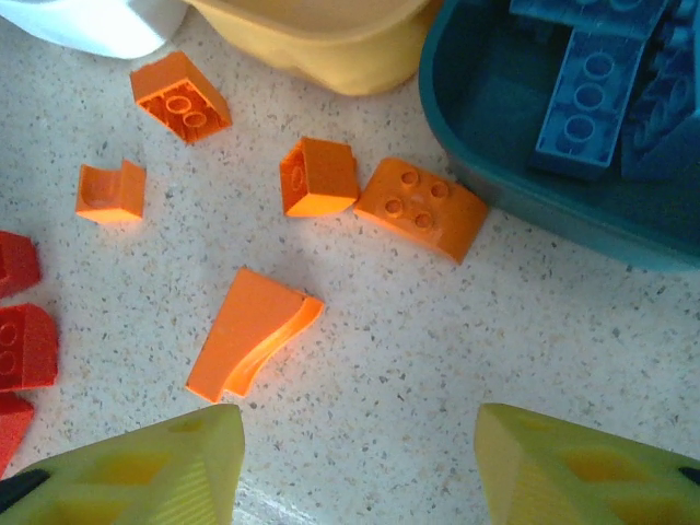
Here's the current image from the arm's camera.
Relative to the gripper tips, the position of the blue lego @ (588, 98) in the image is higher.
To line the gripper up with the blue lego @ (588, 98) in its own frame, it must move 5.5 centimetres up.
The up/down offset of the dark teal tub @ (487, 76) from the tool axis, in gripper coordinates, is 6.3 centimetres up.
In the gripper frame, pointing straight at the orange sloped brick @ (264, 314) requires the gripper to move down.
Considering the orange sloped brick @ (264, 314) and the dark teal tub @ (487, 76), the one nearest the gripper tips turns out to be the orange sloped brick.
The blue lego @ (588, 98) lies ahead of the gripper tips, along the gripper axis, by 14.1 centimetres.
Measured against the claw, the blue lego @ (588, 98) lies right.
